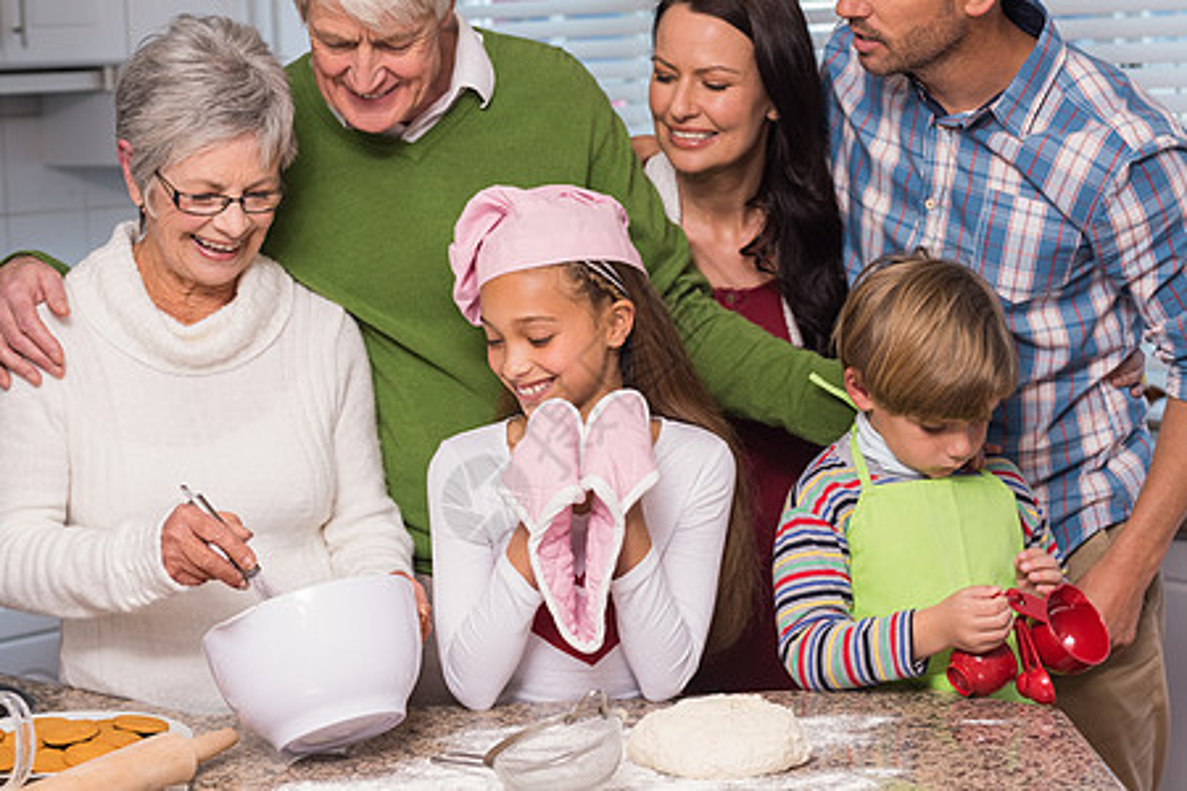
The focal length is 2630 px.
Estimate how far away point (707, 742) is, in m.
2.416
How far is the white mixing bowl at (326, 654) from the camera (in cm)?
240.2
